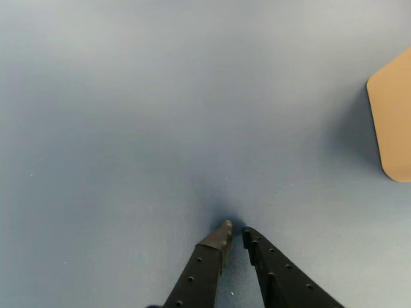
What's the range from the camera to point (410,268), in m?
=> Roughly 0.120 meters.
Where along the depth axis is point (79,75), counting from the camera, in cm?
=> Roughly 14.0 centimeters.
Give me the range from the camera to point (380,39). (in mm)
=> Roughly 132 millimeters.
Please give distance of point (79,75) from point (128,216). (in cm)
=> Roughly 11.2 centimeters.
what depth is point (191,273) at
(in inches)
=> Roughly 3.0 inches.
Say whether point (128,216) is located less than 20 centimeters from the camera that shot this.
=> Yes.
